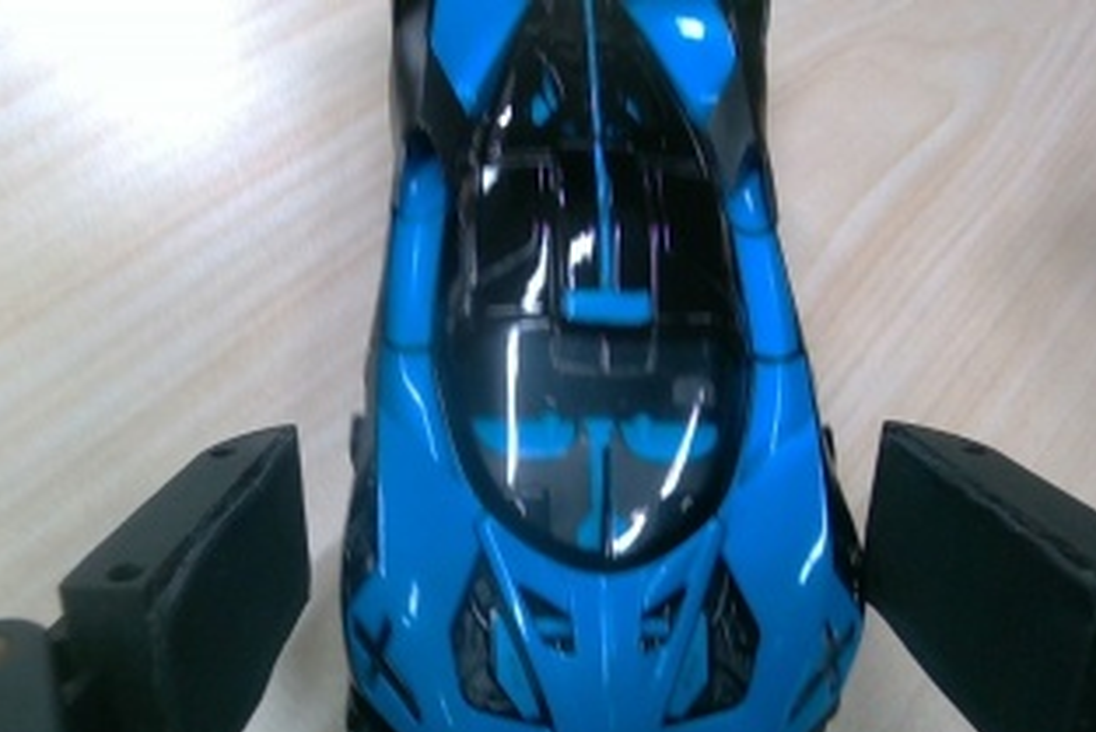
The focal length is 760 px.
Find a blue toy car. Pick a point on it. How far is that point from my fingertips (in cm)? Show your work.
Where the fingertips would meet: at (576, 471), depth: about 11.4 cm
Blue toy car: at (600, 604), depth: about 9.6 cm
Ahead = object depth - fingertip depth = 9.6 - 11.4 = -1.8 cm
Right of the fingertips: about 0.2 cm
Down from the fingertips: about 1.6 cm
Total distance = sqrt(ahead^2 + right^2 + down^2) = sqrt((-1.8)^2 + 0.2^2 + 1.6^2) = 2.4 cm
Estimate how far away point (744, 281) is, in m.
0.12
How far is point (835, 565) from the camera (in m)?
0.09
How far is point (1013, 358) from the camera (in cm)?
14.4
